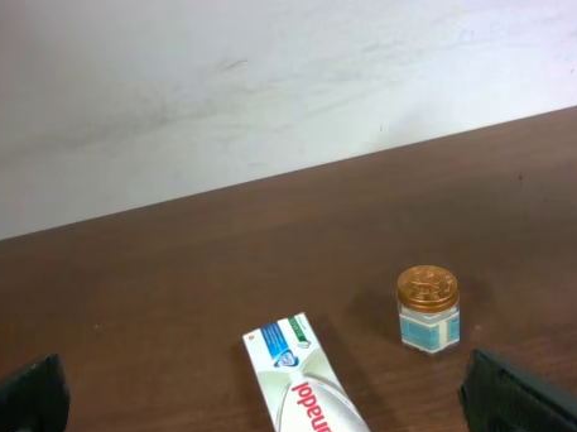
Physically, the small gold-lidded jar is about 5.9 cm in length.
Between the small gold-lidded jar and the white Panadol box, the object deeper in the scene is the small gold-lidded jar.
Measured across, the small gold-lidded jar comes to 3.9 cm.
